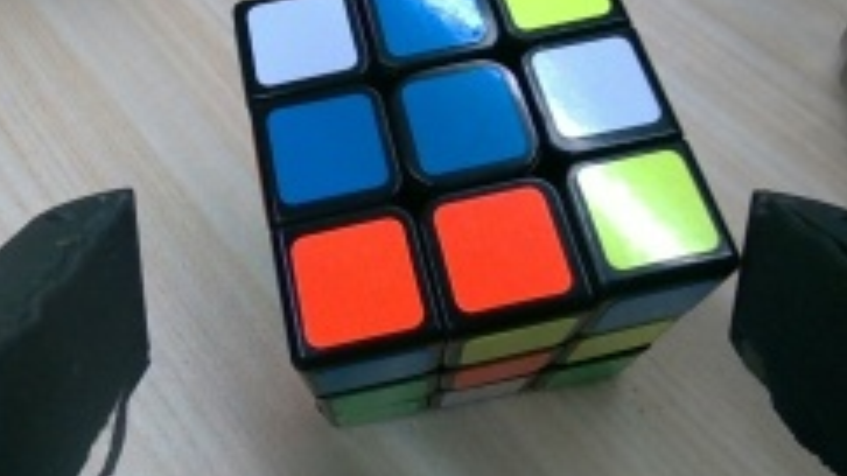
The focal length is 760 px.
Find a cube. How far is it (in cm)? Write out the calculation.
Location: (470, 169)
Opposite edges: (267, 218), (679, 139)
Span in the image = sqrt((679 - 267)**2 + (218 - 139)**2) = 420 px
Real span ~ 5.5 cm
Distance = focal length * real span / span in the image = 760 * 5.5 / 420 = 10.0 cm
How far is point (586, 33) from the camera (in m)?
0.108
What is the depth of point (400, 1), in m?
0.111
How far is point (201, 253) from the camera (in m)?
0.157
